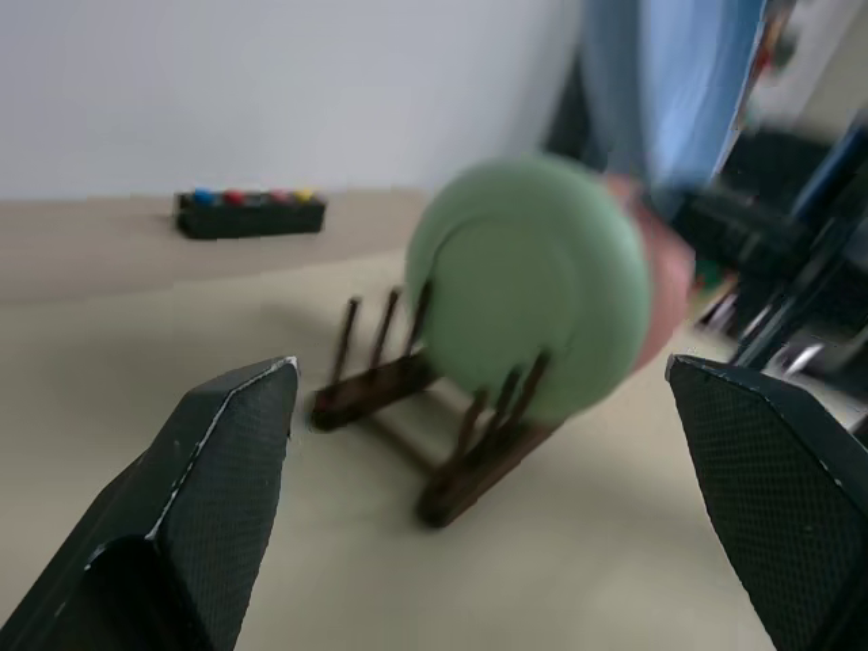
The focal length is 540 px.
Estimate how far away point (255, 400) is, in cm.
8.1
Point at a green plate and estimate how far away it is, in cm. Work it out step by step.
Location: (529, 251)
Endpoints: (493, 163), (570, 414)
Size in the image = sqrt((570 - 493)^2 + (414 - 163)^2) = 263 px
Real size: about 14.9 cm
Distance = focal length * real size / size in the image = 540 * 14.9 / 263 = 30.6 cm
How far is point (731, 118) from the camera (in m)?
0.35
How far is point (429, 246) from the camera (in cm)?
32.4
